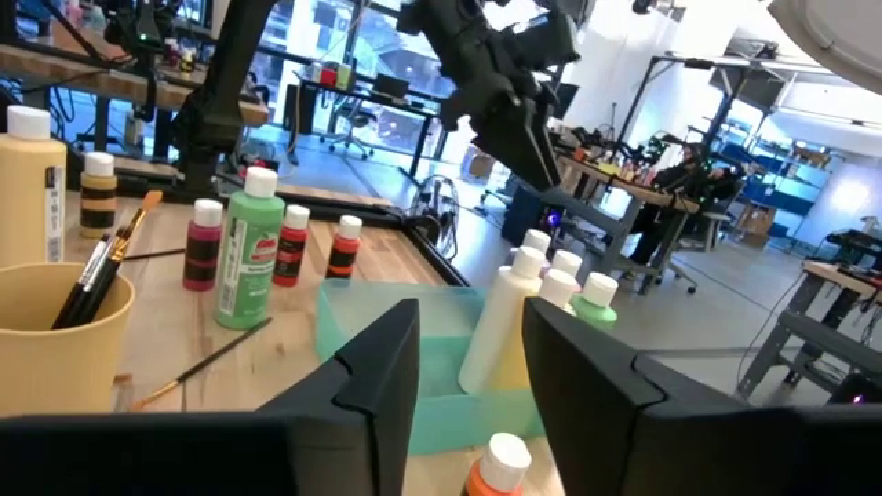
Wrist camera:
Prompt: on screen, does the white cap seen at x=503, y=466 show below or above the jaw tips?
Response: The white cap seen at x=503, y=466 appears below the jaw tips in the image.

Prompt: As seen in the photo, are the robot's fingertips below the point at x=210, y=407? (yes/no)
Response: No.

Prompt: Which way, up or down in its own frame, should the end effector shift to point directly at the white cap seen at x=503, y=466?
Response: The gripper should go down.

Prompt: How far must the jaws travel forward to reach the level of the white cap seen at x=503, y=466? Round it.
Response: Still 10 centimeters.

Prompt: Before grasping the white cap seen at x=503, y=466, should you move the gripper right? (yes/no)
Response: yes

